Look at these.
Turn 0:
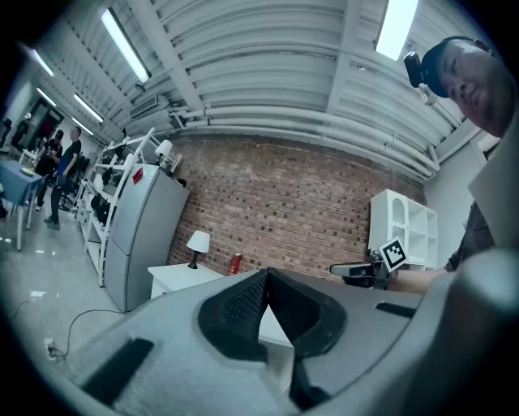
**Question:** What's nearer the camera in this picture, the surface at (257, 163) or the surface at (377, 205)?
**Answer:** the surface at (377, 205)

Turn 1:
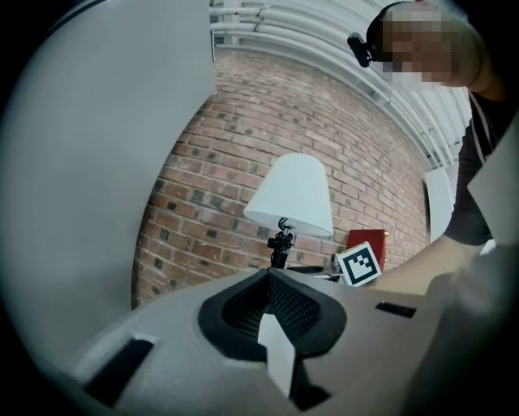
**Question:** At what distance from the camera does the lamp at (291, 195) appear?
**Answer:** 21.9 centimeters

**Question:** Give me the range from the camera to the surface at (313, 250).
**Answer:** 46.2 centimeters

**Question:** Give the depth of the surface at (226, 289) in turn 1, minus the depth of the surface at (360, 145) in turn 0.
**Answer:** -112.7 centimeters

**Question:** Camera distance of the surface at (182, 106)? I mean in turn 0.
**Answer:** 147.2 centimeters

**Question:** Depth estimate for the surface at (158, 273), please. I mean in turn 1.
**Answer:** 35.8 centimeters

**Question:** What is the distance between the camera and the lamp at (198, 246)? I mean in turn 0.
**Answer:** 101.3 centimeters

